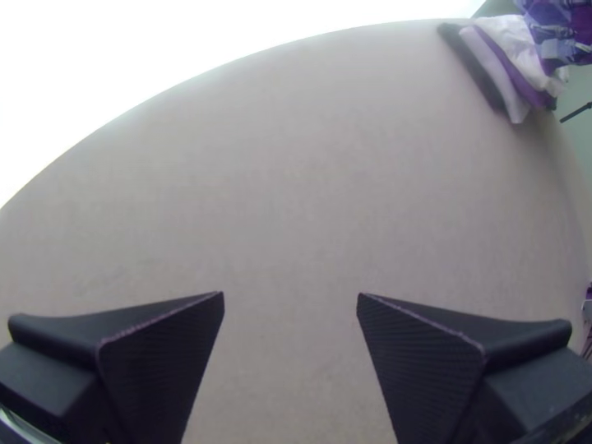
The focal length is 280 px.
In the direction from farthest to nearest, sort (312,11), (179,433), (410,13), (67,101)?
(410,13) > (312,11) > (67,101) > (179,433)

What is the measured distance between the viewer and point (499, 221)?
0.998ft

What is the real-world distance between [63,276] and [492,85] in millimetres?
619

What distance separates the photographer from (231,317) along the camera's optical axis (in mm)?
218

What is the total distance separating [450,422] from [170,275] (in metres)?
0.220

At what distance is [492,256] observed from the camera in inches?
11.40

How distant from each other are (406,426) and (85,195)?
286 mm

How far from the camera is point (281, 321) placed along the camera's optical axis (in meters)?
0.226

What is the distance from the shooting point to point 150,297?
208mm

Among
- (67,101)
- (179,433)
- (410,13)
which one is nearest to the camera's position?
(179,433)

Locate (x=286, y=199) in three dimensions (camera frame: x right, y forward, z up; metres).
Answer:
(-0.008, 0.250, 0.020)

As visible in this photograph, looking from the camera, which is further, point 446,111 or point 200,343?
point 446,111

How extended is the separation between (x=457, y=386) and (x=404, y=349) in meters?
0.025

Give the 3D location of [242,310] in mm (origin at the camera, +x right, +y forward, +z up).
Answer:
(-43, 222, -72)

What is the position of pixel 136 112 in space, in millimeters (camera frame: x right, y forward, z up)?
(-160, 238, 112)

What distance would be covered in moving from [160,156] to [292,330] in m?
0.193

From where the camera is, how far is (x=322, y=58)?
0.976ft

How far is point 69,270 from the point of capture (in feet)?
0.637

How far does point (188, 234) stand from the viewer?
0.226m

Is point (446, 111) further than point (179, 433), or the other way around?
point (446, 111)

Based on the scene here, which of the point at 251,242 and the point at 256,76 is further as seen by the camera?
the point at 256,76

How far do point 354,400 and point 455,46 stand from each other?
1.757 ft

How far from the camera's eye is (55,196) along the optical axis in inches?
7.99
